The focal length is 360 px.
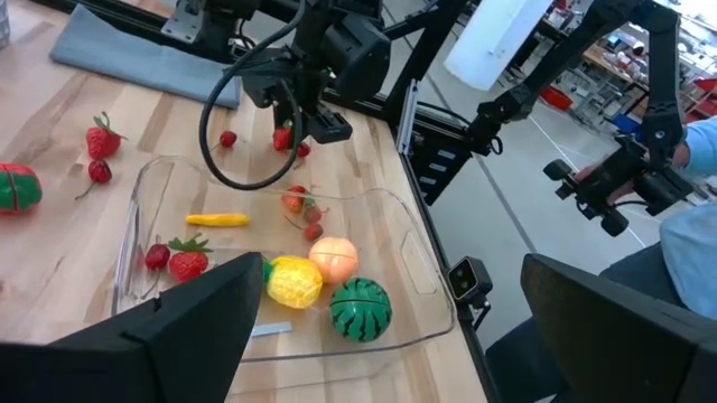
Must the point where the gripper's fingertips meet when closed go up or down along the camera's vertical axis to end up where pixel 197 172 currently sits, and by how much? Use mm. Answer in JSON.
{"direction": "up", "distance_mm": 59}

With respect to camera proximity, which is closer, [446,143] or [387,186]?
[387,186]

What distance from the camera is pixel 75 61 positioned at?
47.5cm

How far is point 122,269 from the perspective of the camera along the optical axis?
0.323 m

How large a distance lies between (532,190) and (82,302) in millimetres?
3156

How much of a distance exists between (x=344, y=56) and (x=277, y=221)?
0.677 ft

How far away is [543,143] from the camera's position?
158.70 inches

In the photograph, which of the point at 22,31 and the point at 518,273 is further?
the point at 518,273

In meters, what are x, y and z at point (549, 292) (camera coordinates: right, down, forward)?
(0.049, 0.023, 0.094)

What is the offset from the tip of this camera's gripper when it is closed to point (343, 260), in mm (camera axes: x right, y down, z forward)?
(-29, 39, 274)

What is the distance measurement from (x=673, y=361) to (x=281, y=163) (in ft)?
1.647

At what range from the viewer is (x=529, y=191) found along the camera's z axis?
294.1 cm

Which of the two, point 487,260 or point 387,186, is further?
point 487,260

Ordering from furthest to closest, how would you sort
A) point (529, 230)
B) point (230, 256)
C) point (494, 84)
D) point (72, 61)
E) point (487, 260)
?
point (494, 84), point (529, 230), point (487, 260), point (72, 61), point (230, 256)

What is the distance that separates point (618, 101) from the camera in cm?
453.2

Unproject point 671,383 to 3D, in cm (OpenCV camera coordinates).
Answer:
(5.3, 3.1, 6.2)

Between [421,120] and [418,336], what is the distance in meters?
0.547

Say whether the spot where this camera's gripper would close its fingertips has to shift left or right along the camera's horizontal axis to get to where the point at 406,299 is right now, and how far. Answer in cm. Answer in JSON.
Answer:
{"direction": "right", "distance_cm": 4.5}

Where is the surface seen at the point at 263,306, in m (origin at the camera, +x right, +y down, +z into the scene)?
(-0.096, 0.100, 0.358)

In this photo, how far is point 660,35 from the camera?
562 mm

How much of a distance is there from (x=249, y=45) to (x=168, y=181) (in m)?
0.378

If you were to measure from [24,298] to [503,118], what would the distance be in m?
0.836

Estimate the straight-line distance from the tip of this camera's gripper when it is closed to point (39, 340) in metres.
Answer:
0.299

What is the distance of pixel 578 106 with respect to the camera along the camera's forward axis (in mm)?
4712

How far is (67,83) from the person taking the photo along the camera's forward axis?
453 mm

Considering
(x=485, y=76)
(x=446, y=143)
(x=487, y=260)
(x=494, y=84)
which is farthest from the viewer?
(x=494, y=84)

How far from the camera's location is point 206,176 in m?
0.446
